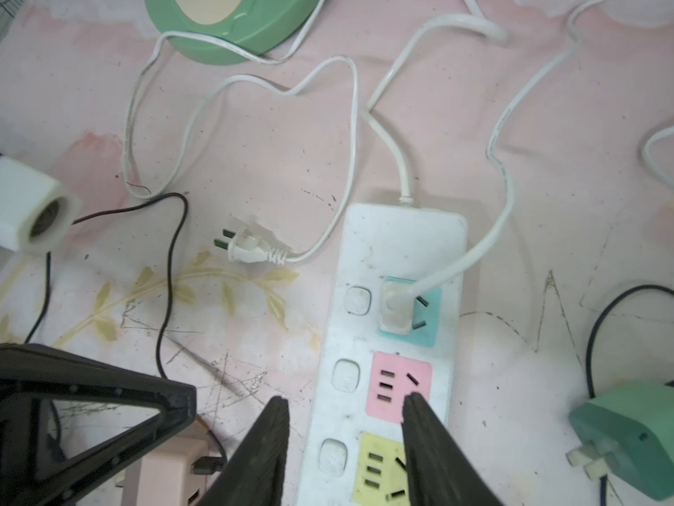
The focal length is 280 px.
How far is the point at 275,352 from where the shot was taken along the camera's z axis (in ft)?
0.707

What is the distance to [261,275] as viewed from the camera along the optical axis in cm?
22.9

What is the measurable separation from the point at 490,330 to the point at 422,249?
0.225 feet

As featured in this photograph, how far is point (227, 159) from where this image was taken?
257 mm

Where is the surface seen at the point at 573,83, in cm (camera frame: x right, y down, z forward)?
(17.4, -11.6, 20.4)

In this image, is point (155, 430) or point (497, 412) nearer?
point (155, 430)

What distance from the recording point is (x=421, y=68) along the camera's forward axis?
0.232m

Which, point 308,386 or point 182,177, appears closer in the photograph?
point 308,386

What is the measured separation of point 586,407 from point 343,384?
137 millimetres

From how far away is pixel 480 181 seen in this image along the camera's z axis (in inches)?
8.02

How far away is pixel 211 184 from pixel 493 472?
0.289m

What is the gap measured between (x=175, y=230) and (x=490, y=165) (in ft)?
0.869

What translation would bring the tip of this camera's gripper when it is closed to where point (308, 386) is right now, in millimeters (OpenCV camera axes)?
(-23, 40, 111)

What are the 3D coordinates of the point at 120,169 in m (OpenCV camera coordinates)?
(-0.215, -0.077, 0.284)

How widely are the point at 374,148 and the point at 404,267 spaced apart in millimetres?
100

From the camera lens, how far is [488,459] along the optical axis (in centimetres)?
17.3

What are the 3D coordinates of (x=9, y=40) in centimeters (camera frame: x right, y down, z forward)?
(-42.0, -25.4, 36.7)

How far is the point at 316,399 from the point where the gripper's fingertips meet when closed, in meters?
0.092

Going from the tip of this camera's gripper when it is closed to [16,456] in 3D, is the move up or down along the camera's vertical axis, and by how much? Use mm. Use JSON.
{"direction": "down", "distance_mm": 21}

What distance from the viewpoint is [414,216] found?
0.184 metres

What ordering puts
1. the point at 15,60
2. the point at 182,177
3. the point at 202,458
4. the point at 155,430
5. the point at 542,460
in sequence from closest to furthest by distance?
the point at 155,430 → the point at 542,460 → the point at 202,458 → the point at 182,177 → the point at 15,60

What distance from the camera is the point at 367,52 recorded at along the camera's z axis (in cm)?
24.7

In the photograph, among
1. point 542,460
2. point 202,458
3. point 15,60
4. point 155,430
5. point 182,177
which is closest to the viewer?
point 155,430

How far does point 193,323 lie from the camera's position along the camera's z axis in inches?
9.23

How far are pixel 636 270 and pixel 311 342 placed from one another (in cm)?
21.6

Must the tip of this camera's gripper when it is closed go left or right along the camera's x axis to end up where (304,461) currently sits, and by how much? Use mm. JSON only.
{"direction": "left", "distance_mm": 22}
